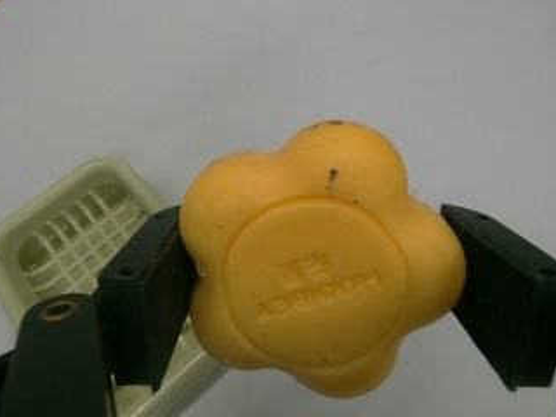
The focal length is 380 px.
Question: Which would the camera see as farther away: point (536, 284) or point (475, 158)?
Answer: Point (475, 158).

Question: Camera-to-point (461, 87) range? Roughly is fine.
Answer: 243 millimeters.

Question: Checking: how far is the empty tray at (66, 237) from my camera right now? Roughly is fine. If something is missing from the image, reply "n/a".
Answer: 200 millimeters.

